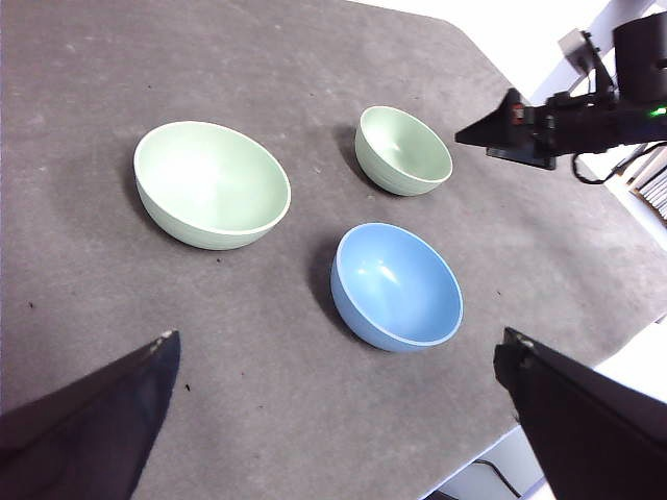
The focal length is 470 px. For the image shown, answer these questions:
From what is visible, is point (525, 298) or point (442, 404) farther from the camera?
point (525, 298)

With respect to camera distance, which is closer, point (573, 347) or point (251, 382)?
point (251, 382)

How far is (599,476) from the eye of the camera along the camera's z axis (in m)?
0.092

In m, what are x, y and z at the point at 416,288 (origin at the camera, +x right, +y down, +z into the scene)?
(0.080, 0.040, 0.502)

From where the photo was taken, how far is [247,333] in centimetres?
40.4

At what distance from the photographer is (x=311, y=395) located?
396mm

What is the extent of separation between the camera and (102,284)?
0.374 meters

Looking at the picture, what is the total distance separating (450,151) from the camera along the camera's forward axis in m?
0.771

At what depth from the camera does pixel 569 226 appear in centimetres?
79.7

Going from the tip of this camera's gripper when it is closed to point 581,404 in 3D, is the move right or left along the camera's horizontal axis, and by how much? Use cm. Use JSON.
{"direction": "right", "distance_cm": 4.9}

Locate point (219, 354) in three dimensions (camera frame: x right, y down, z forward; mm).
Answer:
(-98, 84, 382)

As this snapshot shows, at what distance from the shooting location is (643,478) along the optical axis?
0.080 m

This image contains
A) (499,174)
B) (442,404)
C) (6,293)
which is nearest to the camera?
(6,293)

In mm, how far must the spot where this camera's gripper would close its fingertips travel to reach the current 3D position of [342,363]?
306

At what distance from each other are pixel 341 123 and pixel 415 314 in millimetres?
324

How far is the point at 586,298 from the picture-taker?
68.0 centimetres

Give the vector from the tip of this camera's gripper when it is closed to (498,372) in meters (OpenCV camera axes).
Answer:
(0.045, 0.008, 0.003)

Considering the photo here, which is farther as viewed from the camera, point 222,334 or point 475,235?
point 475,235

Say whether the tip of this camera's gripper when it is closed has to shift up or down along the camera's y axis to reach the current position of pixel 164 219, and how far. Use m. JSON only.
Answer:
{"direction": "up", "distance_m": 0.053}

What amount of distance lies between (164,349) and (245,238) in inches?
11.35

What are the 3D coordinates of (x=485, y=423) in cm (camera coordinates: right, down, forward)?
(14.0, 16.8, 46.2)

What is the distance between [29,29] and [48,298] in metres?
0.339

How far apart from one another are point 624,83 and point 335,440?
0.403 meters

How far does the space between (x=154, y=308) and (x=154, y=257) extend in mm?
51

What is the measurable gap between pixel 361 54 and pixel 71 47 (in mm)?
477

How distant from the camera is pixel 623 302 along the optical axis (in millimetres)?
722

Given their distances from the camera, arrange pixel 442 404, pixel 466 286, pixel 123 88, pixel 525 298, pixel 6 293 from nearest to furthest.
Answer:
pixel 6 293 < pixel 442 404 < pixel 123 88 < pixel 466 286 < pixel 525 298
